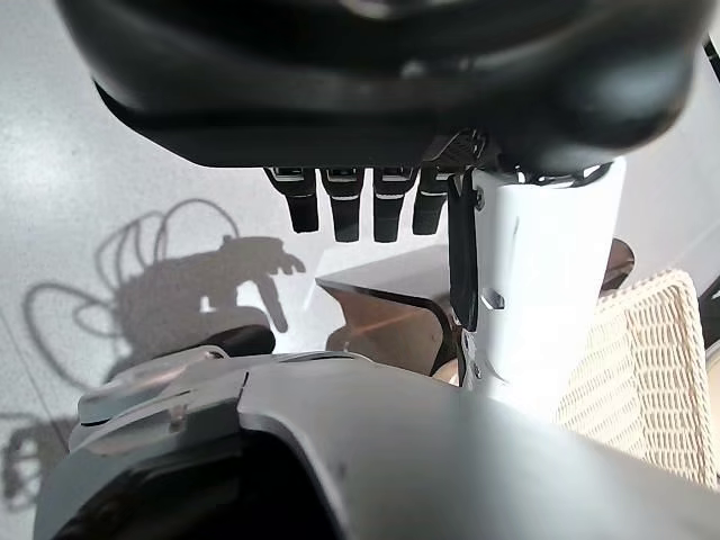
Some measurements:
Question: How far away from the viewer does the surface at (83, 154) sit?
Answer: 18.7 in or so.

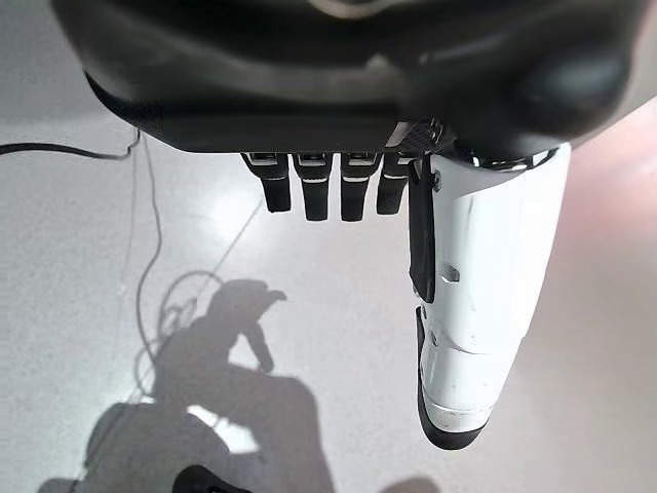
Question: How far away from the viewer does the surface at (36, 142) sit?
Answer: 22.8 in or so.

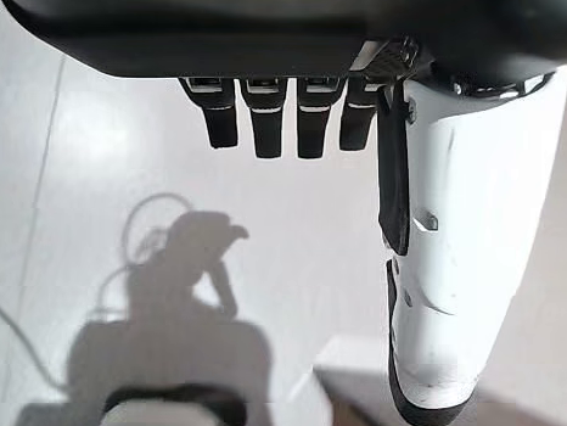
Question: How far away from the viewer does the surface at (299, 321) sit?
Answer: 21.9 in or so.

